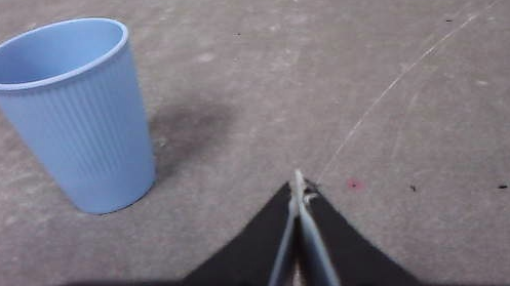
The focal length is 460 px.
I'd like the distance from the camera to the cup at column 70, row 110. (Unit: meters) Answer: 0.247 meters or so.
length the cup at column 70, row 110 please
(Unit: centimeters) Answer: It measures roughly 12.2 centimeters.
